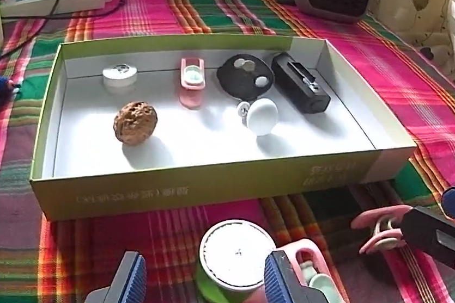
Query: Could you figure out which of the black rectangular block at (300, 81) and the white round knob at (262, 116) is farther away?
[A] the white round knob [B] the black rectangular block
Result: B
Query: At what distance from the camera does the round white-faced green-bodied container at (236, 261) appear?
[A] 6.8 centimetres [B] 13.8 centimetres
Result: B
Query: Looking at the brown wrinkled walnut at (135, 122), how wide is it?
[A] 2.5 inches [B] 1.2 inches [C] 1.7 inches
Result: B
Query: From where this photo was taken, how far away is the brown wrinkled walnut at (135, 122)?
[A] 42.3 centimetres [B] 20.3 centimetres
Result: B
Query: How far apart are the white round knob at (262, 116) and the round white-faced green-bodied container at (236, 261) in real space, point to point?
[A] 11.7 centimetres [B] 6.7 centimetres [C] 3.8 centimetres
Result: A
